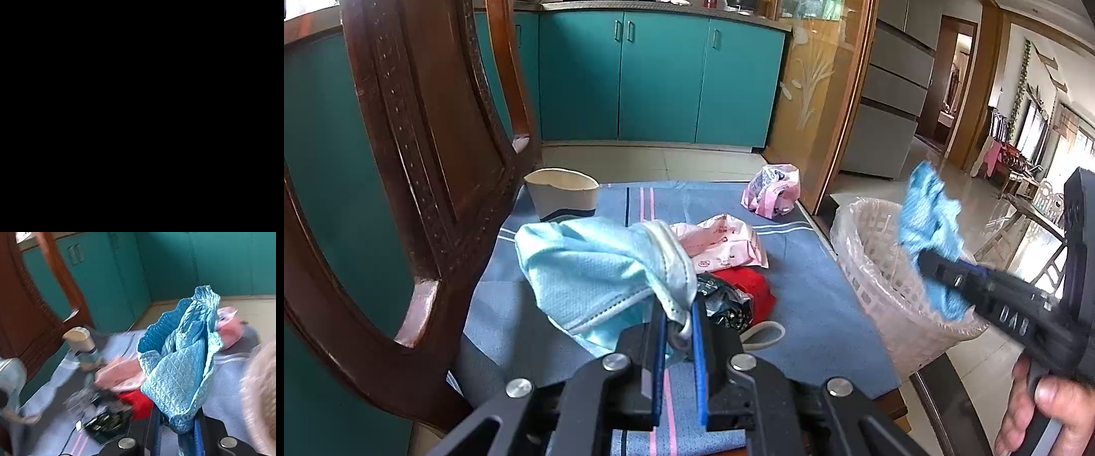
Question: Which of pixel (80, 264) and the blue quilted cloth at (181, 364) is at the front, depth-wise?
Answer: the blue quilted cloth at (181, 364)

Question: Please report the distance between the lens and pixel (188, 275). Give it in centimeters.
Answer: 158.2 cm

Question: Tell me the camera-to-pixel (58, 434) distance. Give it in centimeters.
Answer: 32.3 cm

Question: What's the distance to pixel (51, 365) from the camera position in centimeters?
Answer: 54.6 cm

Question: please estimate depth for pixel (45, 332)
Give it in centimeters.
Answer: 44.9 cm

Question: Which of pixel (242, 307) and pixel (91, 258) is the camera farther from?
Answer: pixel (242, 307)

